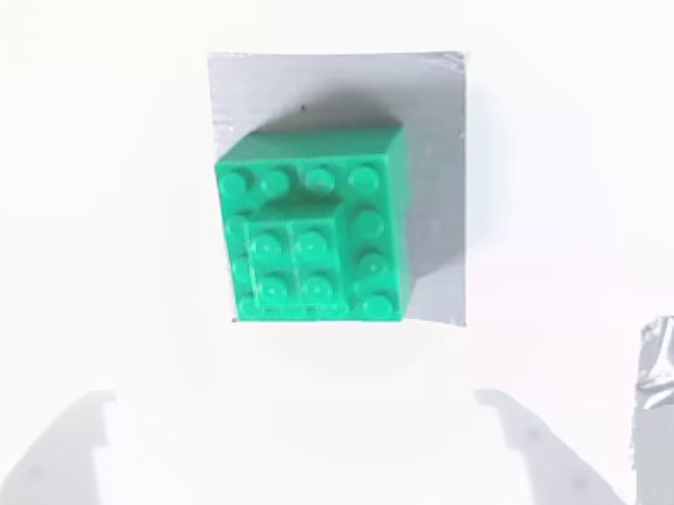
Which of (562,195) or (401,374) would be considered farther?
(401,374)

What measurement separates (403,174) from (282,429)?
69 millimetres

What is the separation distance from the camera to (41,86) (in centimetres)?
19.1

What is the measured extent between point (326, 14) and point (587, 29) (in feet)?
0.160

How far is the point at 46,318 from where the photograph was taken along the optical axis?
0.213 m

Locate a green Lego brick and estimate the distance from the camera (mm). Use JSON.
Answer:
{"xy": [313, 220], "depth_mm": 157}

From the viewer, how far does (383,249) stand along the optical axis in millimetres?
166

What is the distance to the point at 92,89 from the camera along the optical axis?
188mm

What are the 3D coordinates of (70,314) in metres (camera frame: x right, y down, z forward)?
(-0.063, 0.015, 0.211)

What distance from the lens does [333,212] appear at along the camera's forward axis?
15.9 cm

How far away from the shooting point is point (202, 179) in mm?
190

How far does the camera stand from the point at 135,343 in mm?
209

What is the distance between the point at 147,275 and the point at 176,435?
1.64 inches

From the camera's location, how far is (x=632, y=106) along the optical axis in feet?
0.539

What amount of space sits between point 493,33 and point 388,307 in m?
0.054

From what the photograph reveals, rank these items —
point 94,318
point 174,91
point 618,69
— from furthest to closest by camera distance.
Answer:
point 94,318 > point 174,91 > point 618,69

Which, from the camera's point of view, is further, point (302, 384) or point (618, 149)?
point (302, 384)

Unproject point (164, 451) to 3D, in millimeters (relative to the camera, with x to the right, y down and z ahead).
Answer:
(-42, 48, 220)
